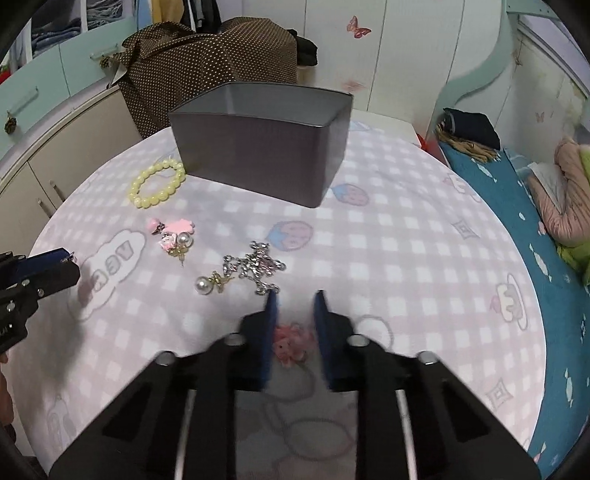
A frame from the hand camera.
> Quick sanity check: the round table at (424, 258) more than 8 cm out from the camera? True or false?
true
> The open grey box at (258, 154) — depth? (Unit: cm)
approximately 15.5 cm
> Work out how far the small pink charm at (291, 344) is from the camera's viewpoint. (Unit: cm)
approximately 11.5 cm
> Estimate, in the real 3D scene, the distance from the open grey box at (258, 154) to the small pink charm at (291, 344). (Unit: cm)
approximately 12.6 cm
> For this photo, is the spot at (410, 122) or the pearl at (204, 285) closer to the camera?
the pearl at (204, 285)
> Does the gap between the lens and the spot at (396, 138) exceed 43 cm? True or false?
false
